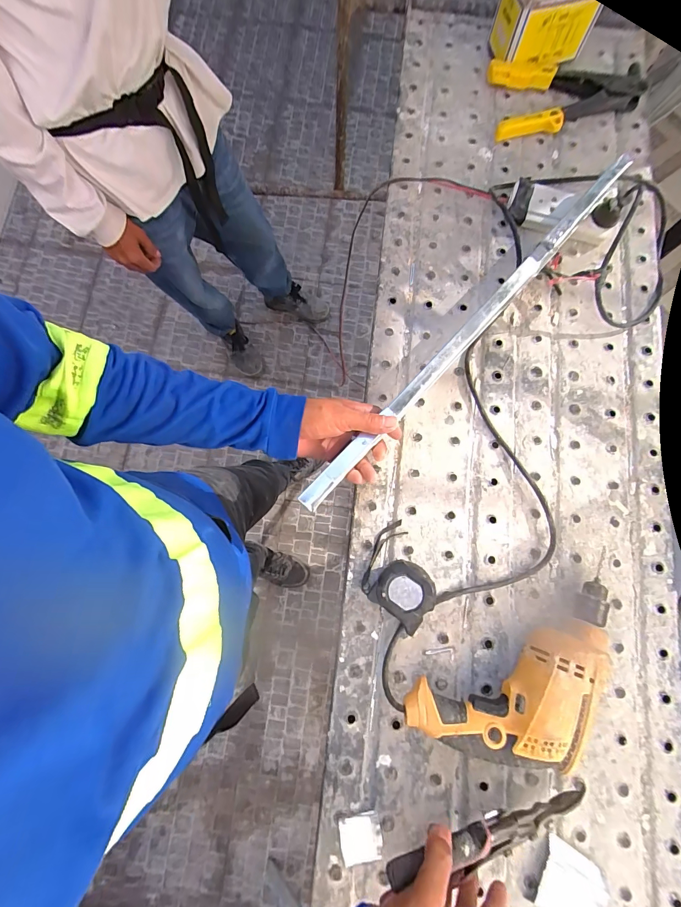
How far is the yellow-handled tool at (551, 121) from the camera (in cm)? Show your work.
Edges: (488, 83), (647, 83)
True size across the line of sight ~ 25.5 cm
Size in the image = 647 - 488 = 159 px
Focal length ~ 370 px
Depth = focal length * true size / size in the image = 370 * 25.5 / 159 = 59.3 cm
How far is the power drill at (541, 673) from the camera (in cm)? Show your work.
Edges: (404, 697), (602, 697)
True size across the line of sight ~ 21.7 cm
Size in the image = 602 - 404 = 198 px
Depth = focal length * true size / size in the image = 370 * 21.7 / 198 = 40.6 cm
